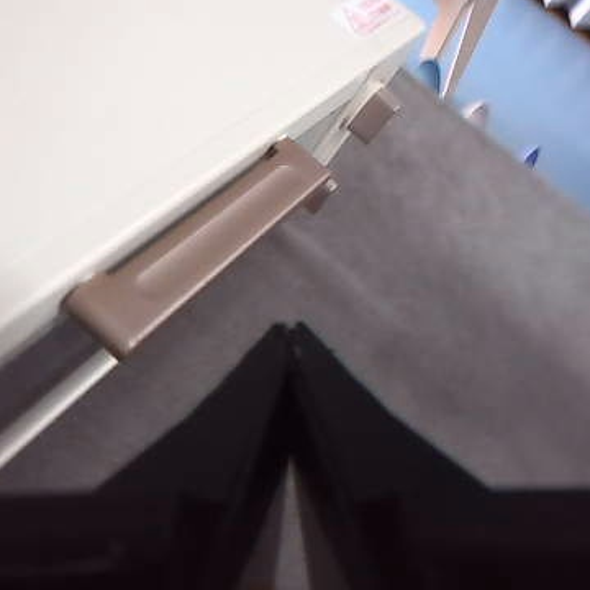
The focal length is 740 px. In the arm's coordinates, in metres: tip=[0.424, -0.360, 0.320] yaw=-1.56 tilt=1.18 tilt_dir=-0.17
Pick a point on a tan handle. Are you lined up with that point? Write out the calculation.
Tan handle: pixel (123, 302)
Going straight down, the gripper lands at: (144, 569)
Offset right in the image ≈ -0.016 m
Offset up in the image ≈ 0.082 m
Image right, in the arm's axes = (cos(yaw), sin(yaw)) = (cos(-1.56), sin(-1.56)) = (0.011, -1.000)
Image up, in the arm's axes = (-sin(yaw), cos(yaw)) = (1.000, 0.011)
Move = offset right · image right + offset up · image up = -0.016 · (0.011, -1.000) + 0.082 · (1.000, 0.011) = (0.082, 0.017) m
Target = tip + move = (0.424, -0.360) + (0.082, 0.017) = (0.506, -0.343) m
Distance to move = √(0.082² + 0.017²) = 0.084 m
Lined up (within 0.02 m)? 0.084 ≥ 0.02, so no
